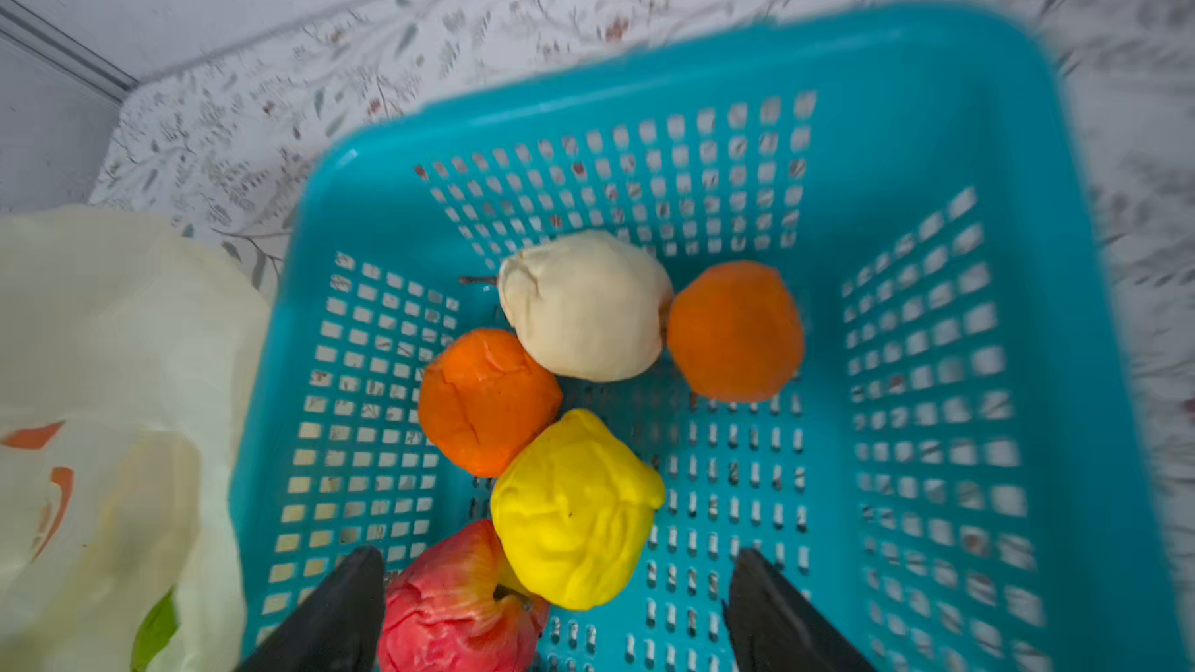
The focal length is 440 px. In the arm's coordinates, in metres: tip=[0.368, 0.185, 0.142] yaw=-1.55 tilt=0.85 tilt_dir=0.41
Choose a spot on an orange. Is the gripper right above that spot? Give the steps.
Orange: pixel (735, 334)
Spot straight below the gripper: (642, 527)
Offset right in the image ≈ 0.041 m
Offset up in the image ≈ 0.066 m
Image right, in the arm's axes = (cos(yaw), sin(yaw)) = (cos(-1.55), sin(-1.55)) = (0.021, -1.000)
Image up, in the arm's axes = (-sin(yaw), cos(yaw)) = (1.000, 0.021)
Move = offset right × image right + offset up × image up = 0.041 × (0.021, -1.000) + 0.066 × (1.000, 0.021) = (0.067, -0.040) m
Target = tip + move = (0.368, 0.185) + (0.067, -0.040) = (0.435, 0.145) m
Length of the move = √(0.067² + (-0.040)²) = 0.078 m
Lined up (within 0.02 m)? 0.078 ≥ 0.02, so no
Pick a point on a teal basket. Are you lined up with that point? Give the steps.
Teal basket: pixel (854, 150)
Spot straight below the gripper: (642, 527)
Offset right in the image ≈ 0.089 m
Offset up in the image ≈ 0.120 m
Image right, in the arm's axes = (cos(yaw), sin(yaw)) = (cos(-1.55), sin(-1.55)) = (0.021, -1.000)
Image up, in the arm's axes = (-sin(yaw), cos(yaw)) = (1.000, 0.021)
Move = offset right × image right + offset up × image up = 0.089 × (0.021, -1.000) + 0.120 × (1.000, 0.021) = (0.122, -0.086) m
Target = tip + move = (0.368, 0.185) + (0.122, -0.086) = (0.490, 0.099) m
Length of the move = √(0.122² + (-0.086)²) = 0.149 m
Lined up (within 0.02 m)? 0.149 ≥ 0.02, so no
